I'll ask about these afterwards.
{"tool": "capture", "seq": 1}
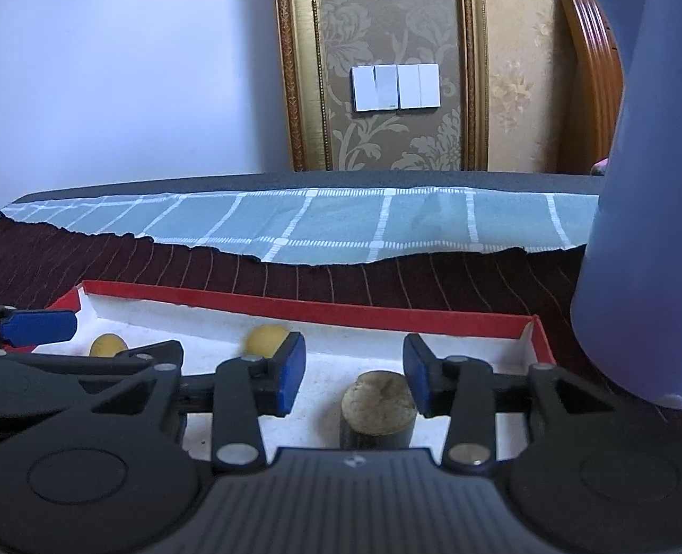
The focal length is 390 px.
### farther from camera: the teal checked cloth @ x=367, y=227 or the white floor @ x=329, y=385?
The teal checked cloth

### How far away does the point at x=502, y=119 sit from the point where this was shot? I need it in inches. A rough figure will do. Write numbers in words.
Thirty-one inches

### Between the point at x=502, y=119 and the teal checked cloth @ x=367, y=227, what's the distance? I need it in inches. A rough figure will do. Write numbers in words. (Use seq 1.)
Twenty-four inches

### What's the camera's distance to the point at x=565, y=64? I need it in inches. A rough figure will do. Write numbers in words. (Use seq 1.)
Twenty-nine inches

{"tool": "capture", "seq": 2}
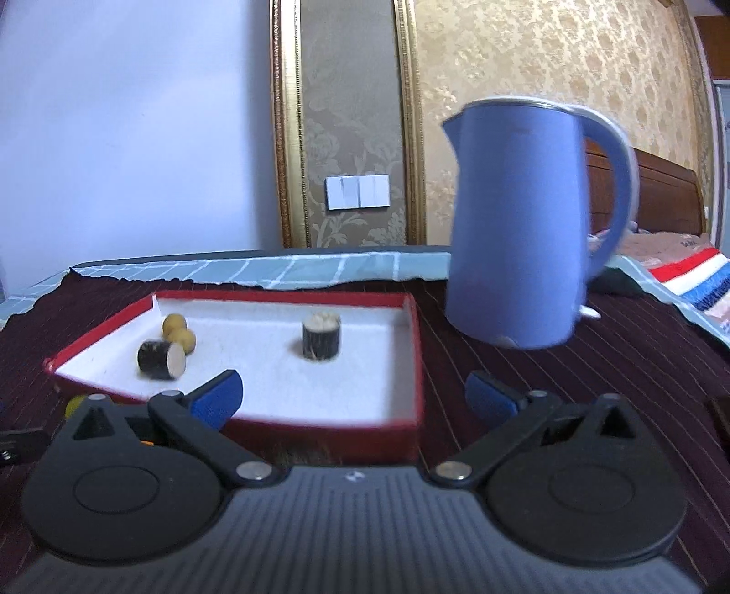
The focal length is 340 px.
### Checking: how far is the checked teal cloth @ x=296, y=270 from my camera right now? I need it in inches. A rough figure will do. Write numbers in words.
Twenty-two inches

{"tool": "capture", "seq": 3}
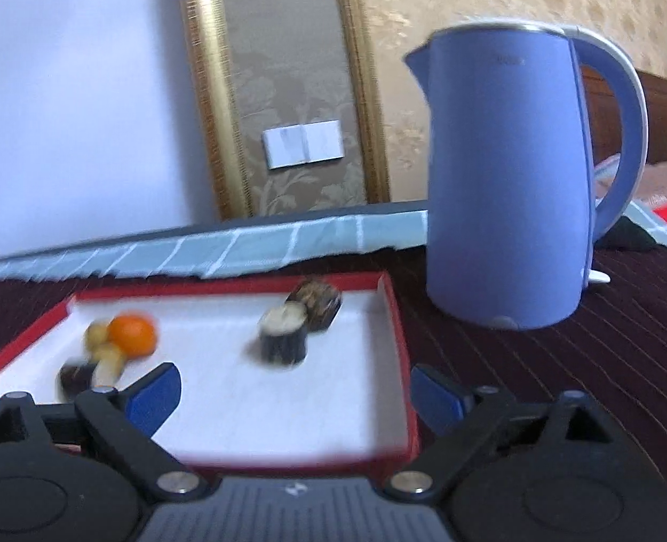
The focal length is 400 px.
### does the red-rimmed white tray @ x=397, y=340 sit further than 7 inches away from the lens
Yes

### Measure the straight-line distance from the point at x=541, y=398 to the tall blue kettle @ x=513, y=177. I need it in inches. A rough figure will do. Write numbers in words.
Six inches

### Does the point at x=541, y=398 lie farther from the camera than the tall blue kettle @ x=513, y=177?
No

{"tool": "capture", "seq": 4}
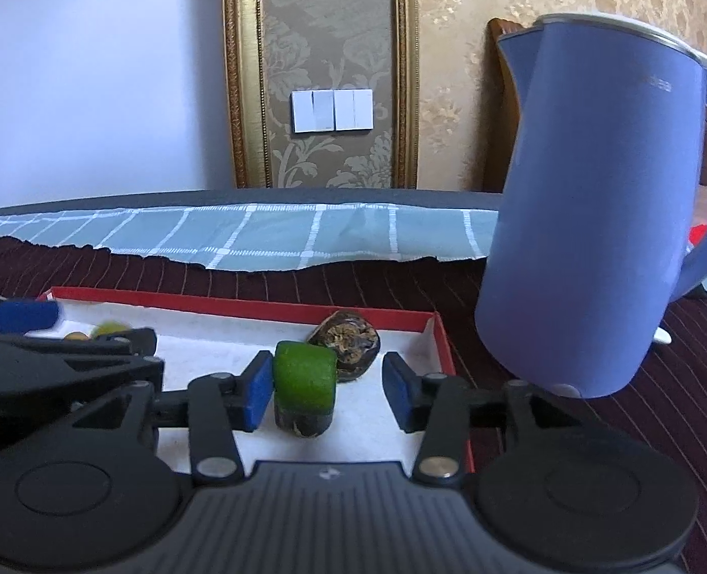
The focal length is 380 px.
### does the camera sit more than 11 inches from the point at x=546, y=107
No

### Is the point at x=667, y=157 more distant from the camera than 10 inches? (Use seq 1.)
No

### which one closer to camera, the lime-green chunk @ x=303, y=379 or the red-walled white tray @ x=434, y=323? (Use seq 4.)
The lime-green chunk

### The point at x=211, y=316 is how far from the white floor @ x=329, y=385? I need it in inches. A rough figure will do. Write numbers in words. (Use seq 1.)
Three inches

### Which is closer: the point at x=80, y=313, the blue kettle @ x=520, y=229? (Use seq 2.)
The blue kettle @ x=520, y=229

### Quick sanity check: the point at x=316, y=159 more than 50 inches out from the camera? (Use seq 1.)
No

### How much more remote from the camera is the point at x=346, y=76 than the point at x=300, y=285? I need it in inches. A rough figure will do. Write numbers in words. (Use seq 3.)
Twenty-one inches

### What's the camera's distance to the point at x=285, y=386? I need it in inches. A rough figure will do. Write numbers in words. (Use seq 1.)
Four inches

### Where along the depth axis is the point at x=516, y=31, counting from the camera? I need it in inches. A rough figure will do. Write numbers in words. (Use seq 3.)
Eight inches

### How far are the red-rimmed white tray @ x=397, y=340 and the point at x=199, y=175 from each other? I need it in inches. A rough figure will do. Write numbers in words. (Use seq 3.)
Thirty-three inches

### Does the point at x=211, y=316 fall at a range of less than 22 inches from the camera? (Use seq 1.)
Yes

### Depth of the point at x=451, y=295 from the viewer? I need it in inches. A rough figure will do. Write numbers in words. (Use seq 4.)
Twelve inches

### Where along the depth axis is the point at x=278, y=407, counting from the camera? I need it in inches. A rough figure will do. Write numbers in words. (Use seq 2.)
Nine inches

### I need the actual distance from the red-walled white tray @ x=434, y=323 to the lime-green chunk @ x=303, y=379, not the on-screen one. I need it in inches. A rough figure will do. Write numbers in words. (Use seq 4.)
Five inches

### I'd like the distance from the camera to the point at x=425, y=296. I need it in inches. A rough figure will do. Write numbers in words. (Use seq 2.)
Sixteen inches

